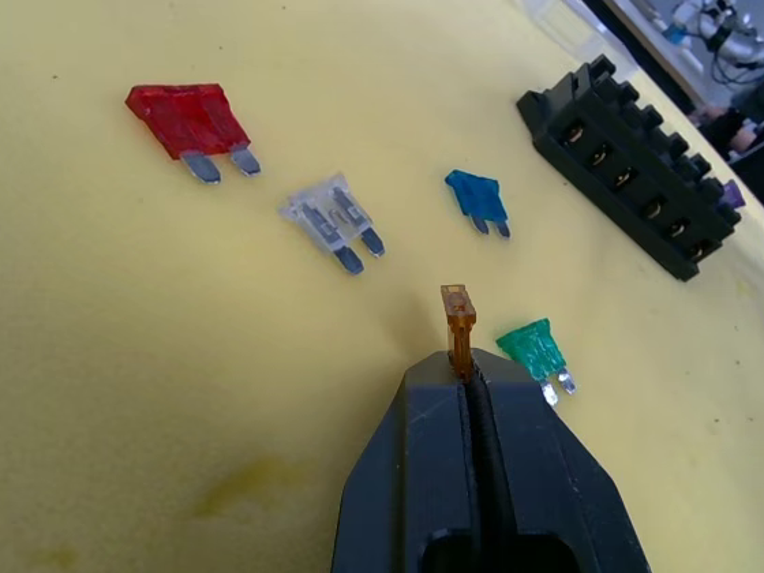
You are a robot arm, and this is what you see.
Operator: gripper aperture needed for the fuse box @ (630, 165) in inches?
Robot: About 1.6 inches
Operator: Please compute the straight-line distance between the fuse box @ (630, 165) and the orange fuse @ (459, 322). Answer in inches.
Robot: About 6.3 inches
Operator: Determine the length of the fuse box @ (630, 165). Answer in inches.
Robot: About 4.1 inches
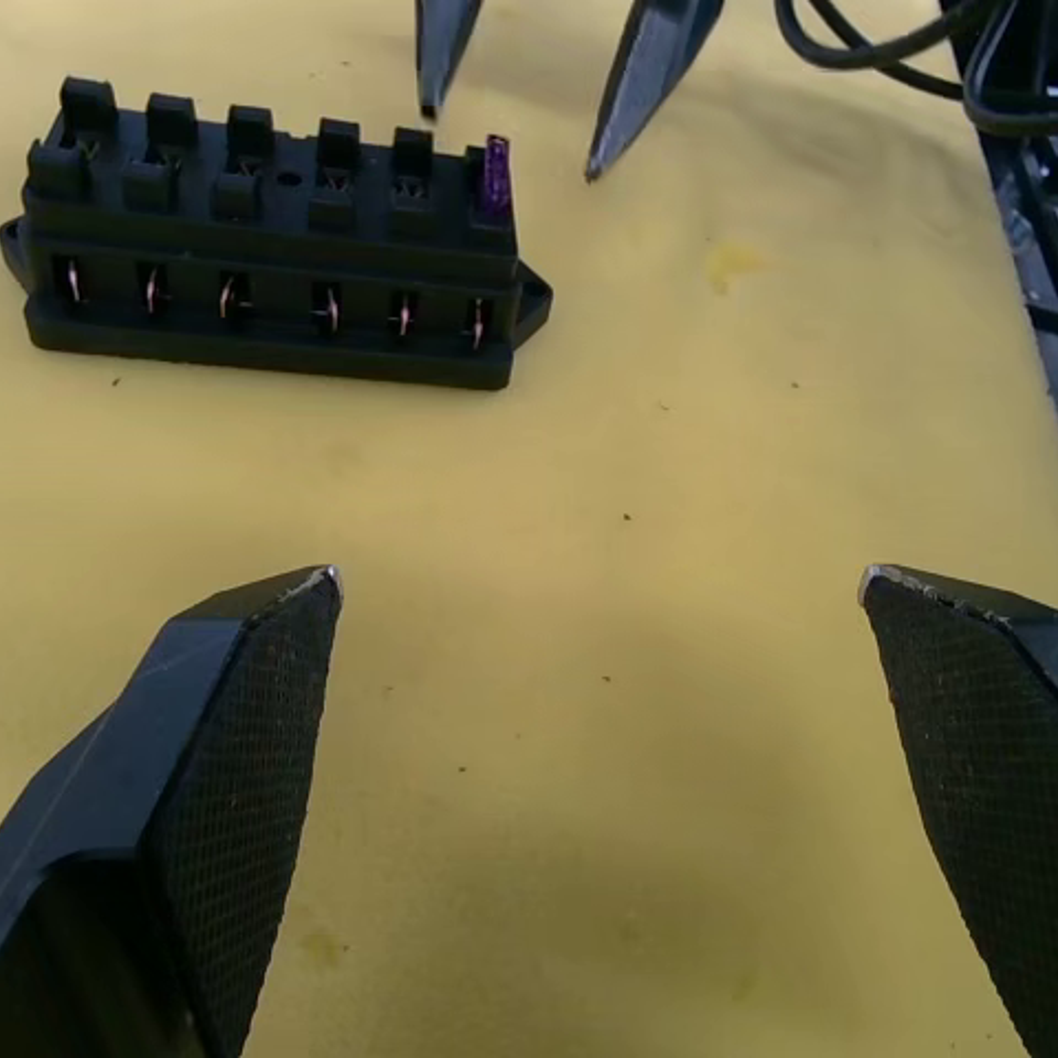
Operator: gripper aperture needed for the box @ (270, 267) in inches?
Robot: About 1.8 inches
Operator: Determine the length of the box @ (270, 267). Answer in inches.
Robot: About 3.3 inches
